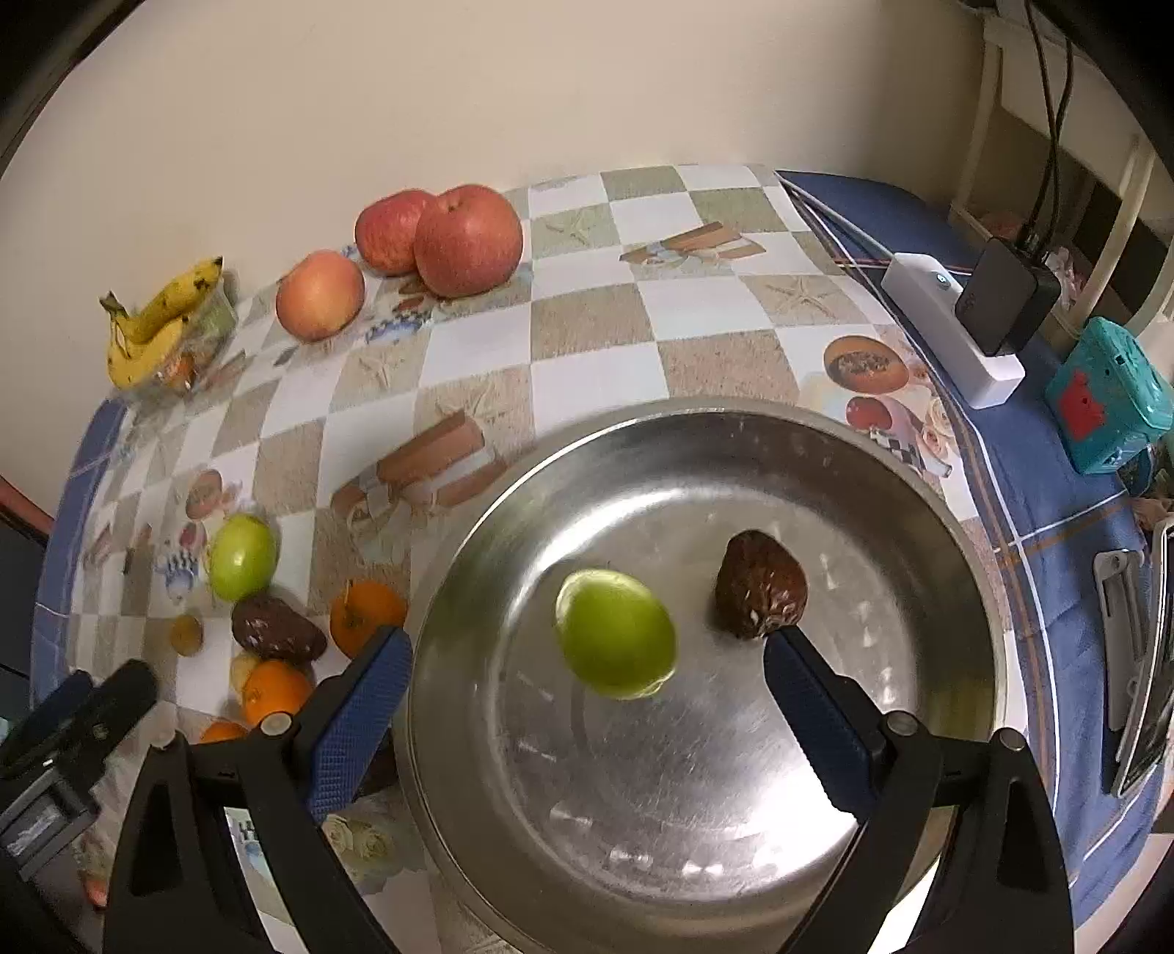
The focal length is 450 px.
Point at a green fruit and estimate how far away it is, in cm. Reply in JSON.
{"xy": [617, 637], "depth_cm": 14.2}
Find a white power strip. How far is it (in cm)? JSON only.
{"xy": [919, 282], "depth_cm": 20.2}
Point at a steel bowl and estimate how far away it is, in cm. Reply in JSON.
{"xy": [670, 820], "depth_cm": 13.9}
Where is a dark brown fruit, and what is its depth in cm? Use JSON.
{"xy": [760, 594], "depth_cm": 14.3}
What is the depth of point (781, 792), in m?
0.137
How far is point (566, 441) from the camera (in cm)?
17.8
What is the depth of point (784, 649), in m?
0.094
